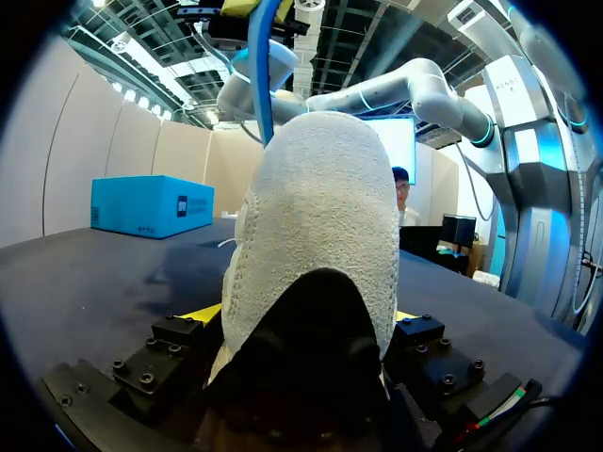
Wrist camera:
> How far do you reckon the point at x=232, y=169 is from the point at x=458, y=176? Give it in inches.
The actual distance between the point at x=232, y=169 and the point at x=458, y=176 is close to 128.2 in.
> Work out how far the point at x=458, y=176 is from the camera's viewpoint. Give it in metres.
The distance from the camera to the point at x=458, y=176 is 2.179 m.
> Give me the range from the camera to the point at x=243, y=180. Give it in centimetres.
From the lens, the point at x=243, y=180 is about 244.4 cm away.
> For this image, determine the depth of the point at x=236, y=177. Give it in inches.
Looking through the camera, the point at x=236, y=177 is about 96.8 in away.
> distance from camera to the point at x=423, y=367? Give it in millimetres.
From where the picture was taken, the point at x=423, y=367 is about 42 mm away.
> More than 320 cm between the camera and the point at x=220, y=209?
No
